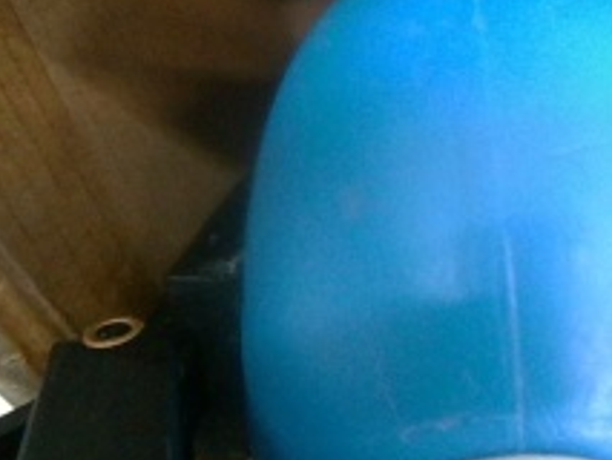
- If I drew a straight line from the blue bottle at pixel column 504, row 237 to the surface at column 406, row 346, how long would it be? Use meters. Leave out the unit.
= 0.015
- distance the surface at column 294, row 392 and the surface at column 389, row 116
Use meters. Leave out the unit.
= 0.032
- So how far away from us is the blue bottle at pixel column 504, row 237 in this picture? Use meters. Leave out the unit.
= 0.063
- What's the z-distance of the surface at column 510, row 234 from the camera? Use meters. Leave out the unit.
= 0.063
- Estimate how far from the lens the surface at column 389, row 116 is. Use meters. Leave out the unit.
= 0.070
